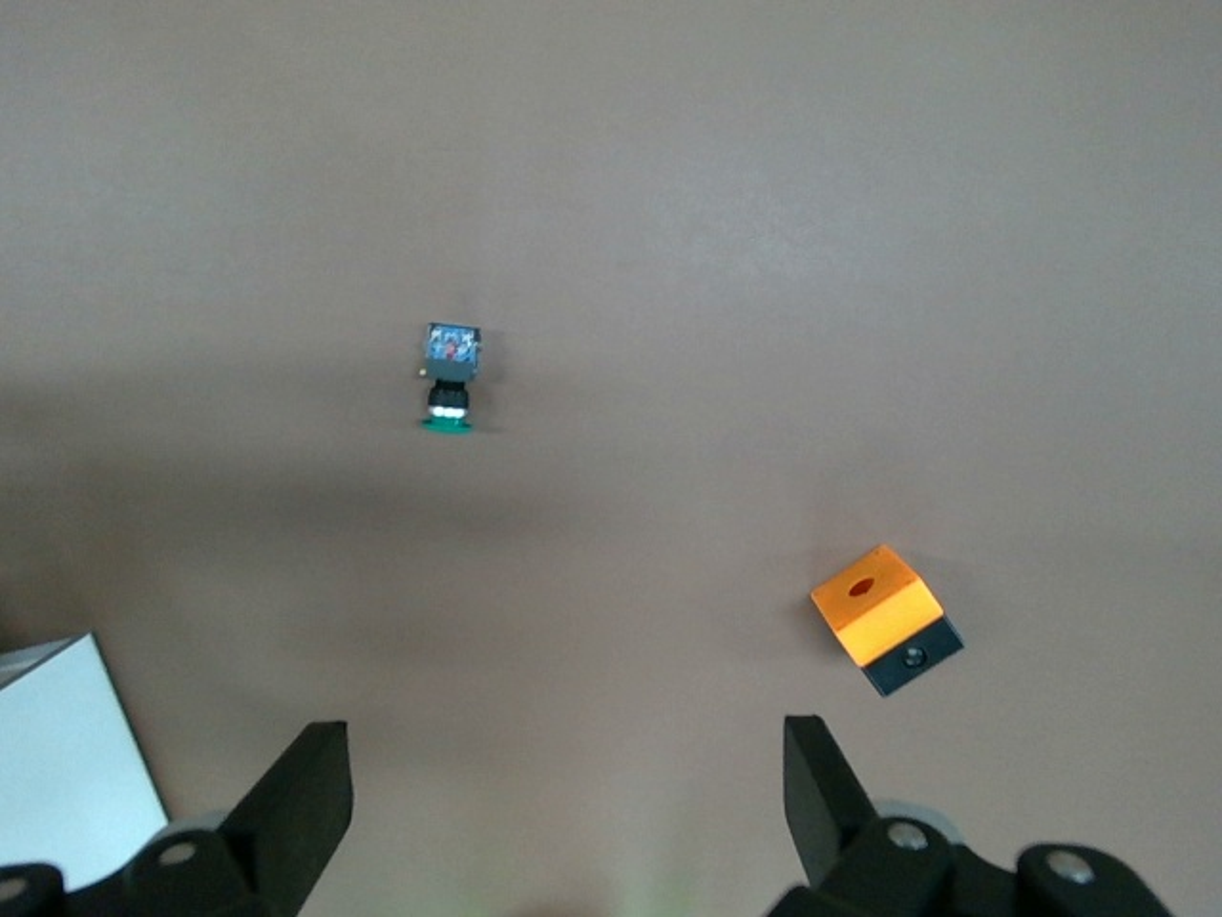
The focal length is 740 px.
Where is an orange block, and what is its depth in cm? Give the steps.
Pixel: (875, 602)
Edge pixels: (835, 632), (919, 576)
Size in pixels = sqrt((919 - 835)^2 + (632 - 576)^2) = 101 px
Physical size: about 7.1 cm
Distance = focal length * physical size / size in pixels = 740 * 7.1 / 101 = 52.0 cm
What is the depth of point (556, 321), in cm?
54.9
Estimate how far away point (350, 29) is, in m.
0.504
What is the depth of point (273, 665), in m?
0.611
